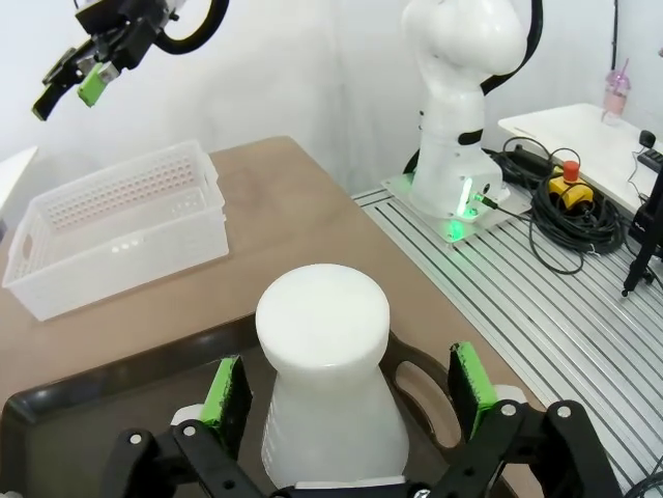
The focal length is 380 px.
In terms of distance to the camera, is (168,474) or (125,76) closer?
(168,474)

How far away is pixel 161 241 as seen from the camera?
370 mm

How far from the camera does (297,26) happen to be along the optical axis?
1074 millimetres

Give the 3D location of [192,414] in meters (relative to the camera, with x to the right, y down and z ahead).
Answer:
(-0.043, 0.049, 0.104)

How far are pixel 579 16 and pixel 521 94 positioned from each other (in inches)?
27.27

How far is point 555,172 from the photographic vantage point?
30.55 inches

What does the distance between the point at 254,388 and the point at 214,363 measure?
0.147ft

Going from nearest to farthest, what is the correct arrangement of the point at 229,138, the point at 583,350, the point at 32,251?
the point at 32,251 < the point at 583,350 < the point at 229,138

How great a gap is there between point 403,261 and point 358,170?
3.926 ft

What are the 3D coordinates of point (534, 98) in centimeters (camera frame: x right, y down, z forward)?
(103.9, -79.8, 161.5)

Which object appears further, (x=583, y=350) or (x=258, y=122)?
(x=258, y=122)

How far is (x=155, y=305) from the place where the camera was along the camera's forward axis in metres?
0.375

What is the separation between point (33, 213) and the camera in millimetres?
435

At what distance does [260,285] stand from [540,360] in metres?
0.413

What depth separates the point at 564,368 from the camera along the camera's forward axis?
466 mm

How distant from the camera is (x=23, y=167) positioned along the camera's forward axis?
72.3 centimetres

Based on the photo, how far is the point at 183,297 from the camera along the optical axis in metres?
0.383

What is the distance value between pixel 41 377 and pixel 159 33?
388 mm

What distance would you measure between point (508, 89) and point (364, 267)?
5.118 feet

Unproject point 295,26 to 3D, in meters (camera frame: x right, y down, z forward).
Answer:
(-0.115, -0.742, 1.070)

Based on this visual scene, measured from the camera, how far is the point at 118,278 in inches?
14.68

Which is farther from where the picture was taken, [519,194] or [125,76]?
[125,76]

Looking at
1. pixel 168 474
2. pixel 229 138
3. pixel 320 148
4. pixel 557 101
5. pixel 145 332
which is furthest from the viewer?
pixel 557 101
